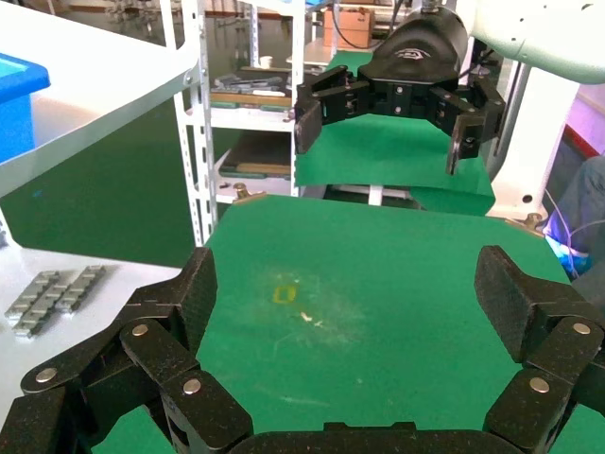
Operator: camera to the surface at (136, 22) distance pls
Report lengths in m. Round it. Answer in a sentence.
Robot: In camera coordinates, the surface at (136, 22) has a depth of 4.33 metres.
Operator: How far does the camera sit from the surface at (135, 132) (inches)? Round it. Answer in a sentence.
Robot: The distance from the camera to the surface at (135, 132) is 116 inches.
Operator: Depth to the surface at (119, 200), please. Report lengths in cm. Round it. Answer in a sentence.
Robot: Seen from the camera, the surface at (119, 200) lies at a depth of 219 centimetres.
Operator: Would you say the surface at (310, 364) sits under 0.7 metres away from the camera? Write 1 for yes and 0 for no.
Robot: 1
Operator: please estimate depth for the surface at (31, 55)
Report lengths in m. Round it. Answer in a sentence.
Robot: From the lens, the surface at (31, 55) is about 0.54 metres away.
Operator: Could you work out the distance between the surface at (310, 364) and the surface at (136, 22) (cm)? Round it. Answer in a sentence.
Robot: The actual distance between the surface at (310, 364) and the surface at (136, 22) is close to 481 centimetres.
